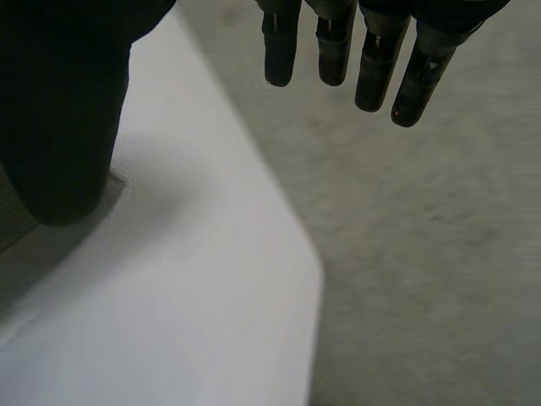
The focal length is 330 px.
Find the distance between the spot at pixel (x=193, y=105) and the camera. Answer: approximately 44.5 centimetres
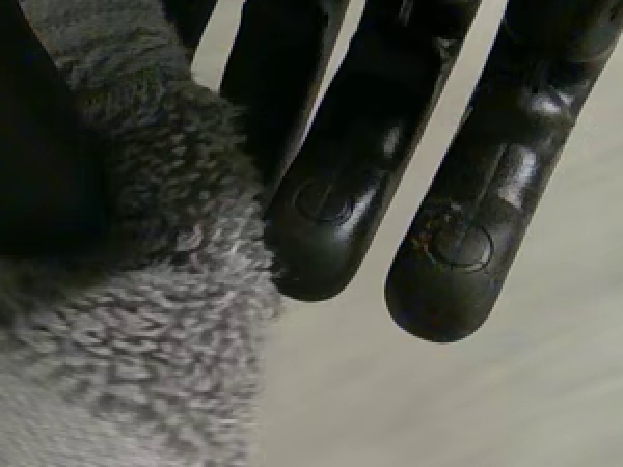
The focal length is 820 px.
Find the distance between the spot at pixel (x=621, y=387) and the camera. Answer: approximately 60.2 centimetres
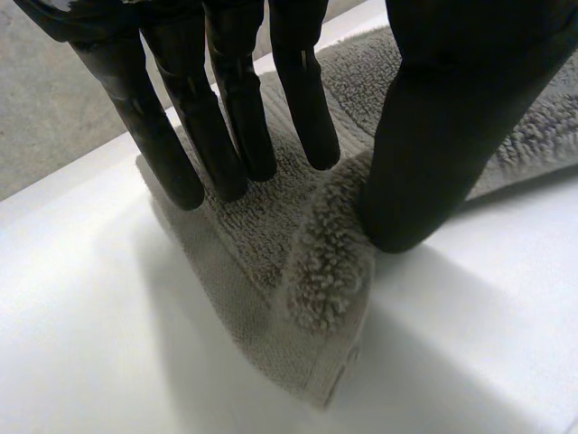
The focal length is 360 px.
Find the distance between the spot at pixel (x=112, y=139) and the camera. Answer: approximately 49.5 centimetres
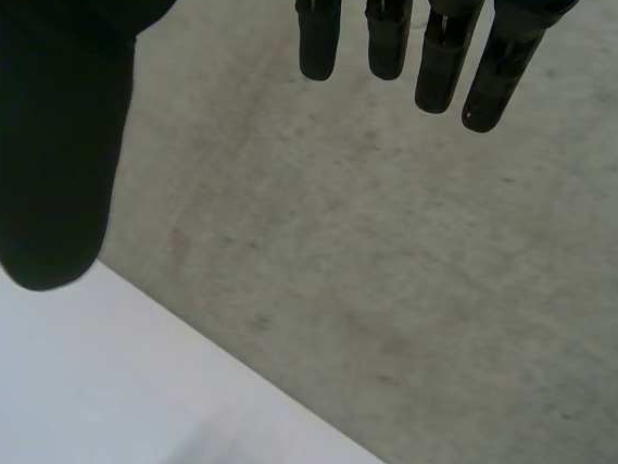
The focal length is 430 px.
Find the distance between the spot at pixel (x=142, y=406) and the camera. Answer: approximately 49.0 centimetres
